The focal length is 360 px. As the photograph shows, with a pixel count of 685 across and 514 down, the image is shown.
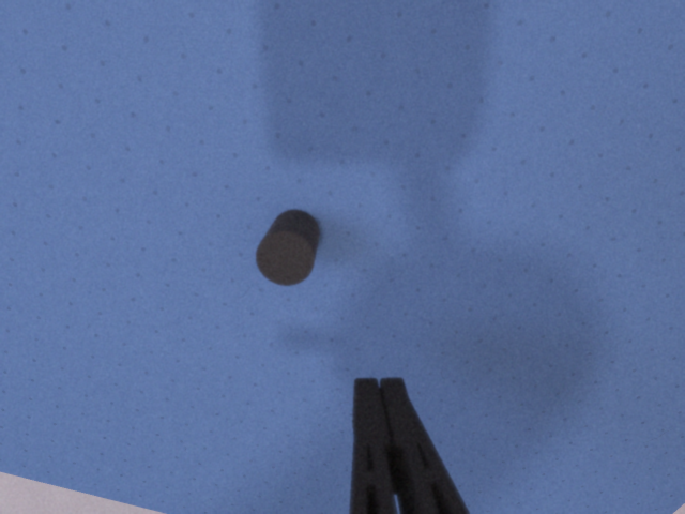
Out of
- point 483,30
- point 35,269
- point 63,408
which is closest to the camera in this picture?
point 483,30

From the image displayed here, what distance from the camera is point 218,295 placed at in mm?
135

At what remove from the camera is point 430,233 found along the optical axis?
4.94 inches

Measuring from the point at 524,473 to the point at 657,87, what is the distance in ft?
0.542

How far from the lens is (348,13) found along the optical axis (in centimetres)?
10.1

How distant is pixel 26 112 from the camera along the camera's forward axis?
112 mm

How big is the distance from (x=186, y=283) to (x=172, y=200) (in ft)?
0.102

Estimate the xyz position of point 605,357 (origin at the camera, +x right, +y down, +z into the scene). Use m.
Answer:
(0.106, 0.040, 0.145)

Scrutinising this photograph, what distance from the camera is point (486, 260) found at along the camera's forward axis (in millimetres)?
129

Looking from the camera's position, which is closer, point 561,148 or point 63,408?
point 561,148

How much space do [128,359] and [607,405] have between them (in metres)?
0.201

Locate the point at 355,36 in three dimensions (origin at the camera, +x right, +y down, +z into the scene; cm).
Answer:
(0.4, -6.3, 10.4)

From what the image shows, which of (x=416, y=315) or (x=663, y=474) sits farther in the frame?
(x=663, y=474)

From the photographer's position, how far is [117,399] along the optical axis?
0.506ft

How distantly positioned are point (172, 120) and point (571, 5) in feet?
0.395

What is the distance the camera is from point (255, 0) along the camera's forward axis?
0.100 meters

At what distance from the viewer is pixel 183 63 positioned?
10.6cm
